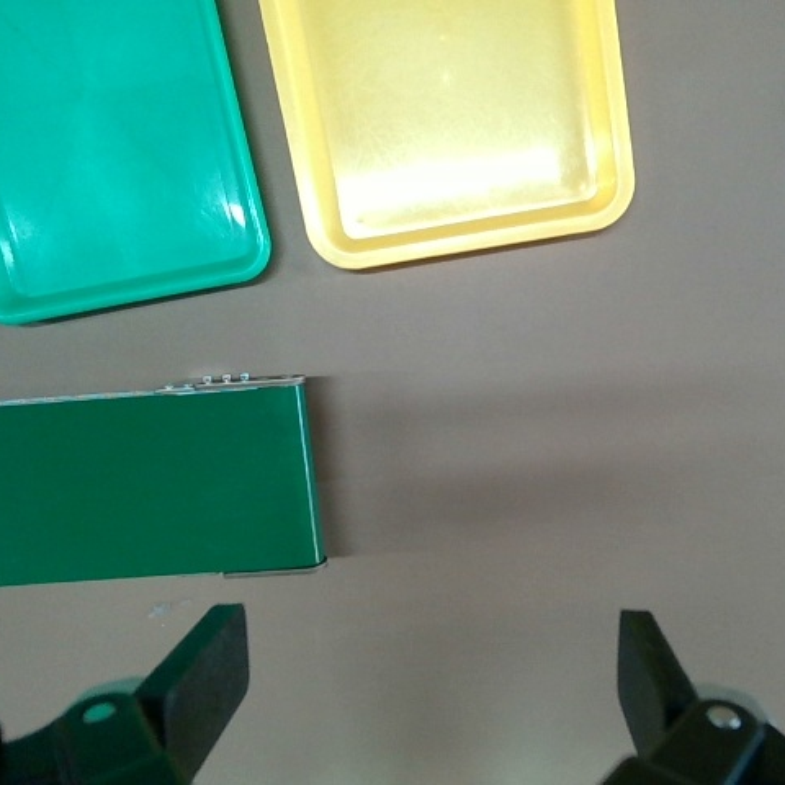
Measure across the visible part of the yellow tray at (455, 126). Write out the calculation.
True span ≈ 26.1 cm
Opposite edges: (288, 137), (623, 95)
Span in the image = √((623 - 288)² + (137 - 95)²) = 338 px
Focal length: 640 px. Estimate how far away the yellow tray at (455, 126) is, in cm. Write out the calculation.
Distance from the camera = focal length · true span / span in the image = 640 · 26.1 / 338 = 49.4 cm
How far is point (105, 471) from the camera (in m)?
0.494
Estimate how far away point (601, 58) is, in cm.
48.1
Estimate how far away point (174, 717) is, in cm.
11.5
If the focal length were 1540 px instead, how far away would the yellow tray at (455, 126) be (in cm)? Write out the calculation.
Distance from the camera = focal length · true span / span in the image = 1540 · 26.1 / 338 = 118.9 cm
